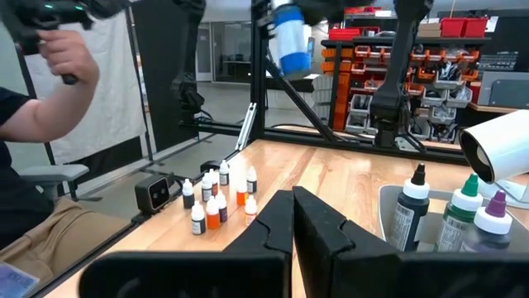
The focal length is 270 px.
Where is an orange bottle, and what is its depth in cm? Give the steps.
Location: (212, 208)
Opposite edges: (212, 197), (214, 228)
Span in the image = √((214 - 212)² + (228 - 197)²) = 31 px
Real span ≈ 4.6 cm
Depth = focal length × real span / span in the image = 270 × 4.6 / 31 = 40.1 cm
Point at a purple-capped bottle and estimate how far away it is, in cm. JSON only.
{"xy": [488, 239], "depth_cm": 26.0}
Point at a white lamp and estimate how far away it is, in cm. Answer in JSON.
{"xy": [494, 141], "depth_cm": 45.0}
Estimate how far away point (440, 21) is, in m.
1.834
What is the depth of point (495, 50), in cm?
329.0
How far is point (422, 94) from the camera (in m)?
1.985
